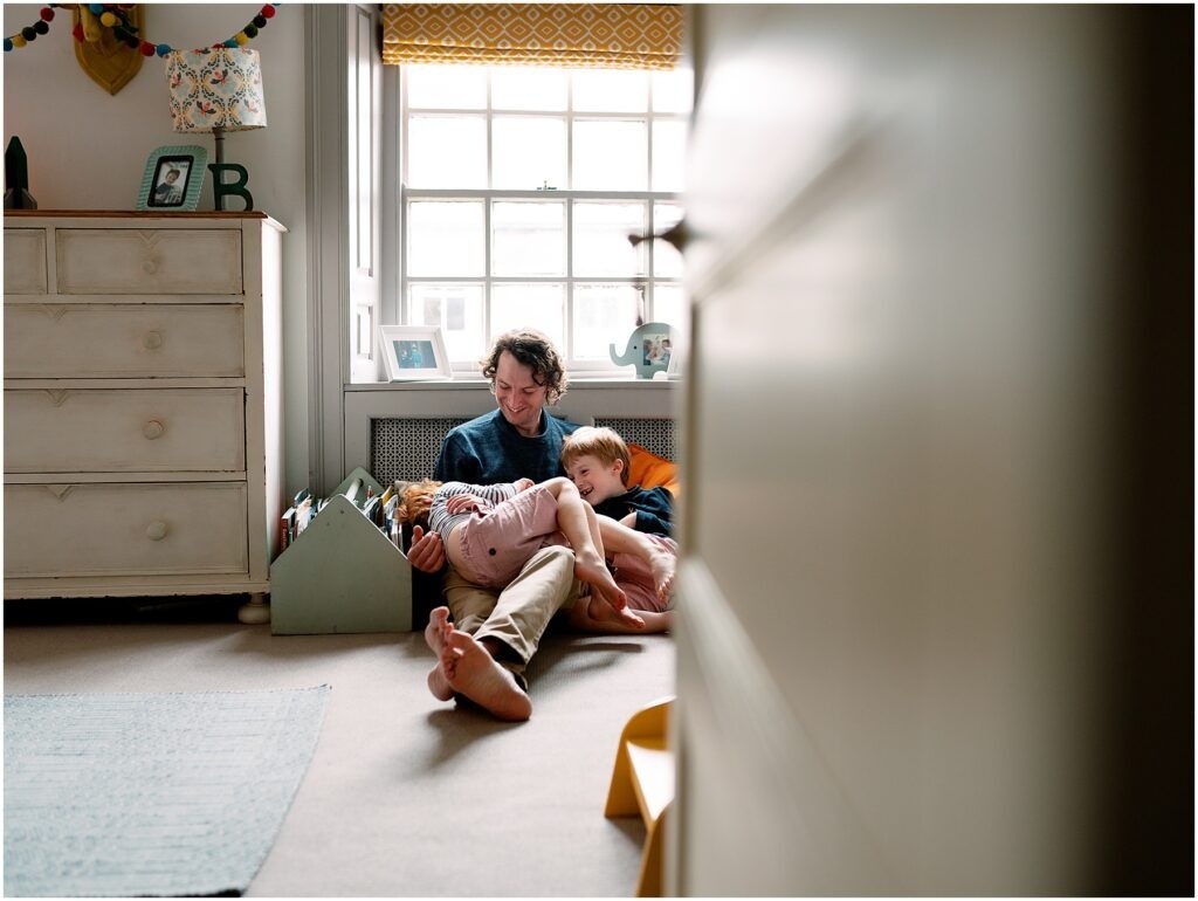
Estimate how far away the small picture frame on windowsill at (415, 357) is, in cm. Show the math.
Endpoints: (381, 353), (447, 353)
Actual span ≈ 21.7 cm
Span in the image = 447 - 381 = 66 px
Focal length ≈ 1120 px
Depth = focal length × actual span / span in the image = 1120 × 21.7 / 66 = 368.2 cm
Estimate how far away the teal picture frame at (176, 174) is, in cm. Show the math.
Endpoints: (142, 177), (205, 177)
Actual span ≈ 18.2 cm
Span in the image = 205 - 142 = 63 px
Depth = focal length × actual span / span in the image = 1120 × 18.2 / 63 = 323.6 cm
